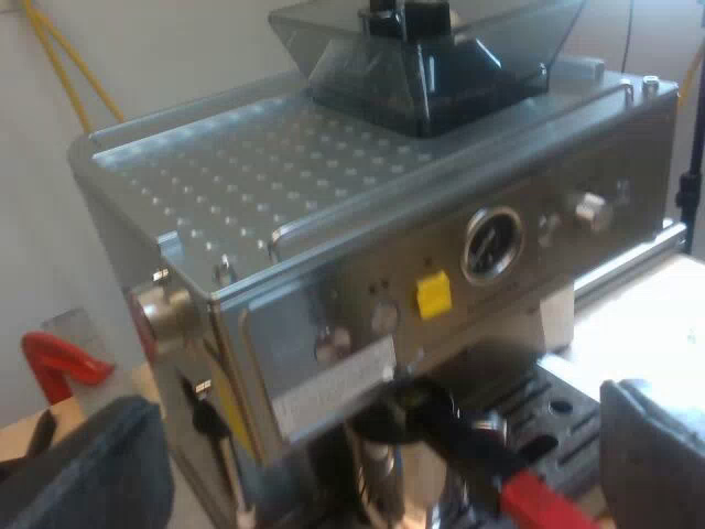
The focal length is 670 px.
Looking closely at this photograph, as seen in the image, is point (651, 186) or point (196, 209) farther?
point (651, 186)

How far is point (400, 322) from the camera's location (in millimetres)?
335

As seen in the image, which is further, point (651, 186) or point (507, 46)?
point (651, 186)

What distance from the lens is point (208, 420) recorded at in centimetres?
41.8

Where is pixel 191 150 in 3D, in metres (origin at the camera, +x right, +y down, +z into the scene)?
(-0.106, -0.081, 0.415)

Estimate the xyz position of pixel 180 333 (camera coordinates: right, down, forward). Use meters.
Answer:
(-0.093, 0.027, 0.343)

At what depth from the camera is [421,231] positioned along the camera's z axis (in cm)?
31.8

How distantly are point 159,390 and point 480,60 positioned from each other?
0.358m

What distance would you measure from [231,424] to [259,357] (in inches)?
2.47

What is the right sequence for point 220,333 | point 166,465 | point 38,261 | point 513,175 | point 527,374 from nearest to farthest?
point 166,465 < point 220,333 < point 513,175 < point 527,374 < point 38,261

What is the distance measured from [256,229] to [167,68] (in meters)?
0.610

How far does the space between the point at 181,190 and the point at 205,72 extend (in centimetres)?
55.8

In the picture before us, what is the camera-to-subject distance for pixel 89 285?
85.6 cm

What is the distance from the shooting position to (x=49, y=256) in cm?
81.7

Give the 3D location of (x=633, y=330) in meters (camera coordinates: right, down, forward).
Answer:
(0.289, 0.052, 0.713)

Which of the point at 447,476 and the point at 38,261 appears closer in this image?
the point at 447,476

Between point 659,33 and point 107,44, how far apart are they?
37.65 inches

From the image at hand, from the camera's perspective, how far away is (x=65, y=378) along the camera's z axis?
718 mm

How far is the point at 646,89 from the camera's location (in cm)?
37.9

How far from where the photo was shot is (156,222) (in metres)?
0.338

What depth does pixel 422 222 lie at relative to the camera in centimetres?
31.6

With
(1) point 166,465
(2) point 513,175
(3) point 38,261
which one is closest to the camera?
(1) point 166,465
